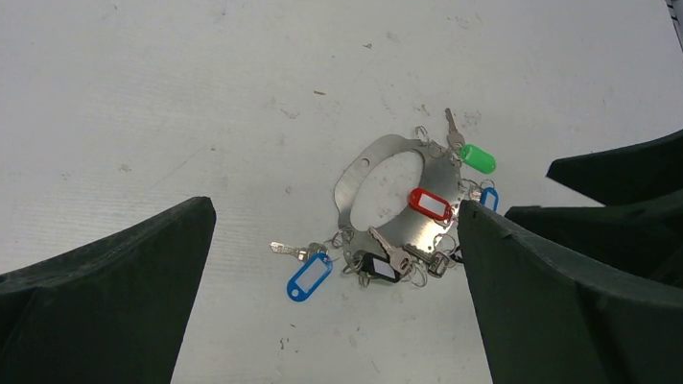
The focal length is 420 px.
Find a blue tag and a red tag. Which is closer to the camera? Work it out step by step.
Blue tag: pixel (301, 285), depth ≈ 36.0 cm
Red tag: pixel (426, 202), depth ≈ 43.3 cm
Compare the depths: 36.0 < 43.3
Closer: blue tag
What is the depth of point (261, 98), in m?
0.404
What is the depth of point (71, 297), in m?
0.074
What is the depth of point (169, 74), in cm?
37.6
